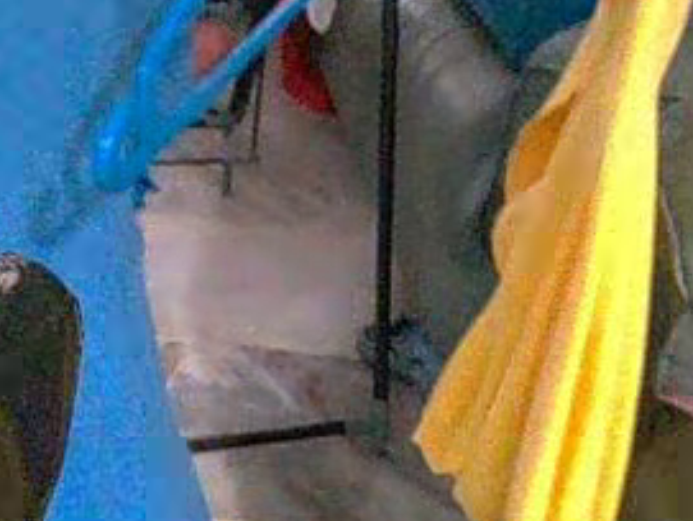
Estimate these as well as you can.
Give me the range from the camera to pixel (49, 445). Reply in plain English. Approximately 3.6 inches.
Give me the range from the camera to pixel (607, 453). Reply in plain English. Approximately 24.5 inches.
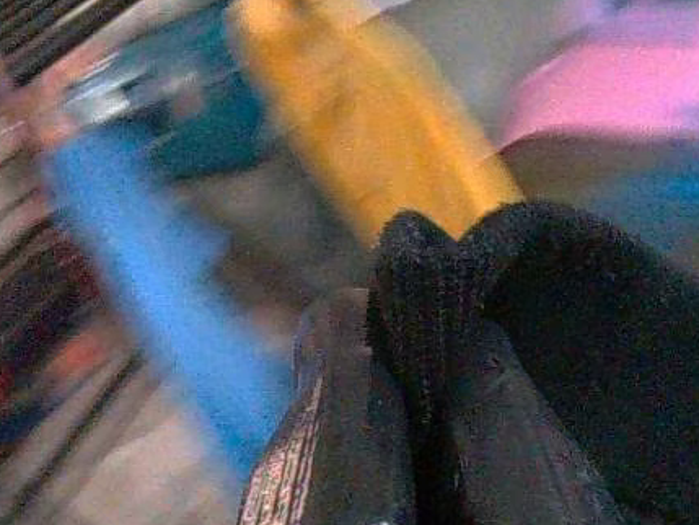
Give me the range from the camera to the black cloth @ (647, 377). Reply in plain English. Approximately 4.0 inches.
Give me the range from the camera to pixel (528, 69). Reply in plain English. Approximately 37.1 inches.
